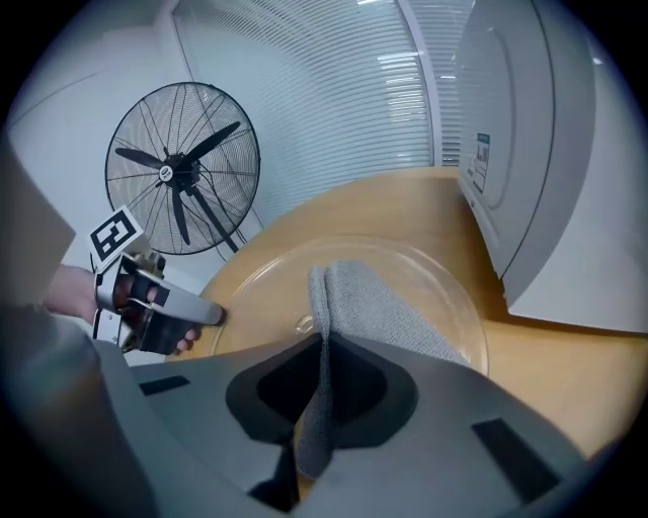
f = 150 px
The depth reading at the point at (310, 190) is seventy-seven centimetres.
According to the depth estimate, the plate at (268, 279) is nineteen centimetres from the camera.
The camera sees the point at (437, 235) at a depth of seventeen centimetres.
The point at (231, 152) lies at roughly fifty-two centimetres from the camera.
